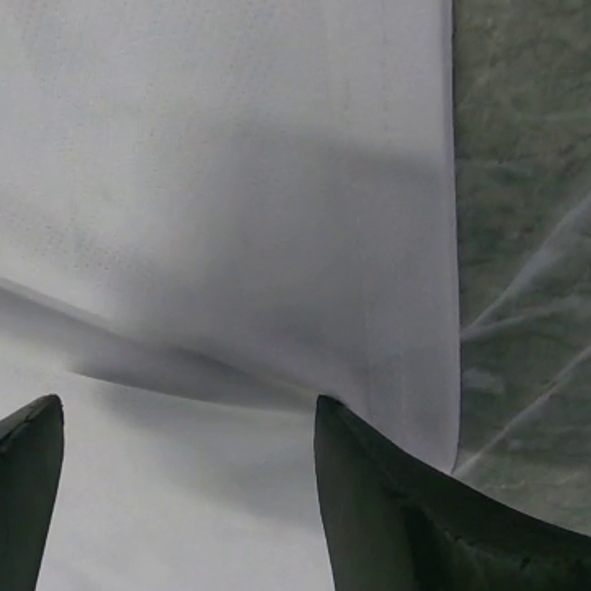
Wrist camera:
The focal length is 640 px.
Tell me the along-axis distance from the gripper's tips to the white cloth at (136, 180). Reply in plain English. Along the gripper's pointing direction, the white cloth at (136, 180) lies ahead of the fingertips by 0.025 m.
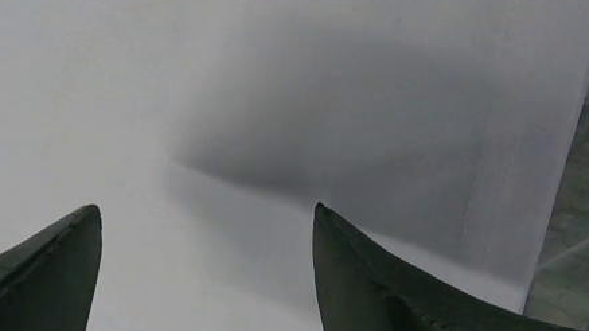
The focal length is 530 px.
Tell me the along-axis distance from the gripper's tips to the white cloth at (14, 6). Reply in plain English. Along the gripper's pointing direction, the white cloth at (14, 6) lies ahead of the fingertips by 0.057 m.
